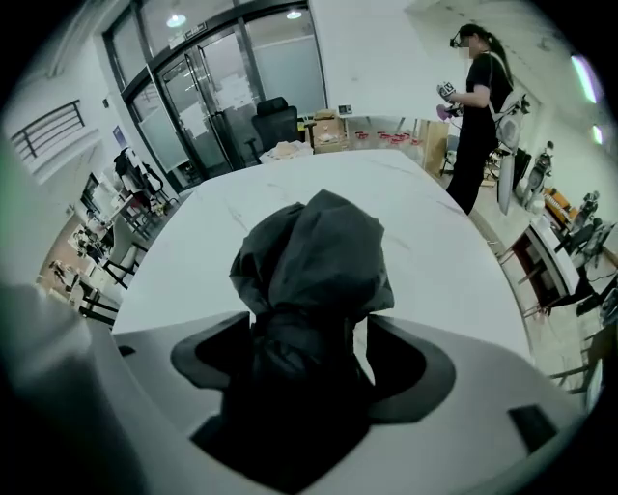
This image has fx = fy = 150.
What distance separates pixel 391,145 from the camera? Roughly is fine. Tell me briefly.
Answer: It's about 53 inches away.
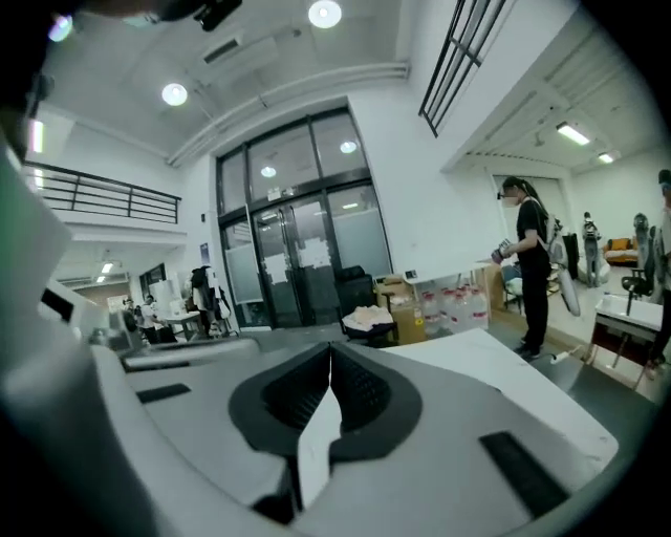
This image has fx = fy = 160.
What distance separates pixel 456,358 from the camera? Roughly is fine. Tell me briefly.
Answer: It's about 17 inches away.
